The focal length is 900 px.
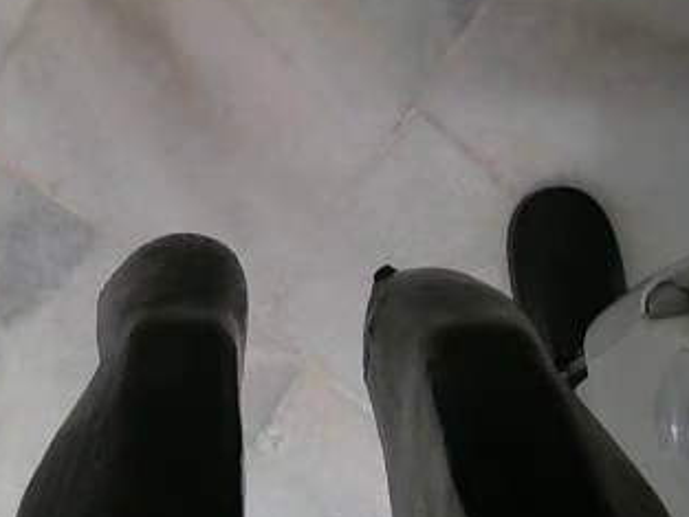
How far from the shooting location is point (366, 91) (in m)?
0.638

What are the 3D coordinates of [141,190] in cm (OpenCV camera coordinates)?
(-15.3, -5.2, 66.3)

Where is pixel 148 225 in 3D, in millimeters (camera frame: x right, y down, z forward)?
(-148, -25, 666)

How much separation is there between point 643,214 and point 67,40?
433 millimetres

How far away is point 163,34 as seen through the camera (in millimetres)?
646

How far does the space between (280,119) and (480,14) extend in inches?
6.19

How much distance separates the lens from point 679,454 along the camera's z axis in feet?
1.032

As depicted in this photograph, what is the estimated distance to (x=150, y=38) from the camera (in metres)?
0.648

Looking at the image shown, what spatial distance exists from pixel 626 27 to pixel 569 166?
0.100 m

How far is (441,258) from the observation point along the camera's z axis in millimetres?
649

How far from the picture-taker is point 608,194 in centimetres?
63.4

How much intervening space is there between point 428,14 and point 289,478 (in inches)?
13.86

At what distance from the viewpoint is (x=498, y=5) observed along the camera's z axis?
62.3 centimetres

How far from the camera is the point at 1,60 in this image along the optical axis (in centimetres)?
66.1

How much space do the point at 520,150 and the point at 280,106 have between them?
17.1cm

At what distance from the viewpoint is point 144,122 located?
656mm

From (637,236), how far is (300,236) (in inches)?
9.04

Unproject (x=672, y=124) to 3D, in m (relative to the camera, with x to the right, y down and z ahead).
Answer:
(0.217, -0.091, 0.625)
